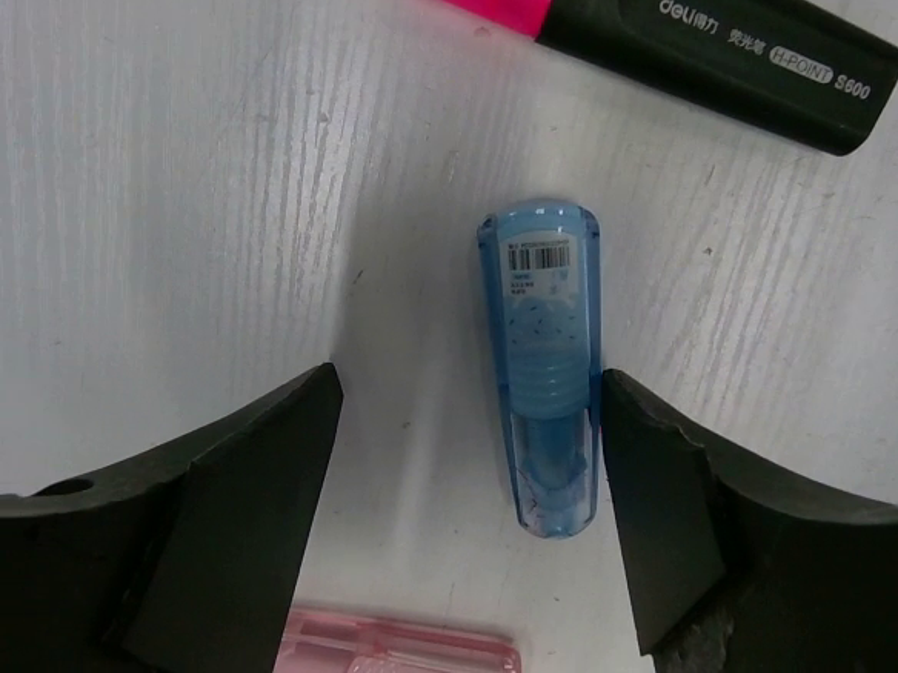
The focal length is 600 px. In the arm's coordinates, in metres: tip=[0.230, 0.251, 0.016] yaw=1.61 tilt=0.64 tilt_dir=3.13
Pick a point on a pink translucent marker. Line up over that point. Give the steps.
Pink translucent marker: pixel (399, 646)
Going straight down, the gripper lands at: (466, 378)
Gap right in the picture ≈ -0.019 m
Gap up in the picture ≈ -0.078 m
Picture right, in the arm's axes = (cos(yaw), sin(yaw)) = (cos(1.61), sin(1.61)) = (-0.039, 0.999)
Picture up, in the arm's axes = (-sin(yaw), cos(yaw)) = (-0.999, -0.039)
Move = gap right × picture right + gap up × picture up = -0.019 × (-0.039, 0.999) + (-0.078) × (-0.999, -0.039) = (0.079, -0.016) m
Goal = tip + move = (0.230, 0.251) + (0.079, -0.016) = (0.309, 0.235) m
Distance to move = √(0.079² + (-0.016)²) = 0.081 m
Lined up before moving (within 0.02 m)? 0.081 ≥ 0.02, so no
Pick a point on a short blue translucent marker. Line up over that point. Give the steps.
Short blue translucent marker: pixel (542, 366)
Going straight down, the gripper lands at: (466, 378)
Gap right in the picture ≈ 0.017 m
Gap up in the picture ≈ 0.007 m
Picture right, in the arm's axes = (cos(yaw), sin(yaw)) = (cos(1.61), sin(1.61)) = (-0.039, 0.999)
Picture up, in the arm's axes = (-sin(yaw), cos(yaw)) = (-0.999, -0.039)
Move = gap right × picture right + gap up × picture up = 0.017 × (-0.039, 0.999) + 0.007 × (-0.999, -0.039) = (-0.008, 0.017) m
Goal = tip + move = (0.230, 0.251) + (-0.008, 0.017) = (0.222, 0.268) m
Distance to move = √((-0.008)² + 0.017²) = 0.019 m
Lined up before moving (within 0.02 m)? 0.019 < 0.02, so yes
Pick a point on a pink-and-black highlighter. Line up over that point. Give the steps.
Pink-and-black highlighter: pixel (677, 13)
Going straight down, the gripper lands at: (466, 378)
Gap right in the picture ≈ 0.041 m
Gap up in the picture ≈ 0.080 m
Picture right, in the arm's axes = (cos(yaw), sin(yaw)) = (cos(1.61), sin(1.61)) = (-0.039, 0.999)
Picture up, in the arm's axes = (-sin(yaw), cos(yaw)) = (-0.999, -0.039)
Move = gap right × picture right + gap up × picture up = 0.041 × (-0.039, 0.999) + 0.080 × (-0.999, -0.039) = (-0.082, 0.038) m
Goal = tip + move = (0.230, 0.251) + (-0.082, 0.038) = (0.148, 0.289) m
Distance to move = √((-0.082)² + 0.038²) = 0.090 m
Lined up before moving (within 0.02 m)? 0.090 ≥ 0.02, so no
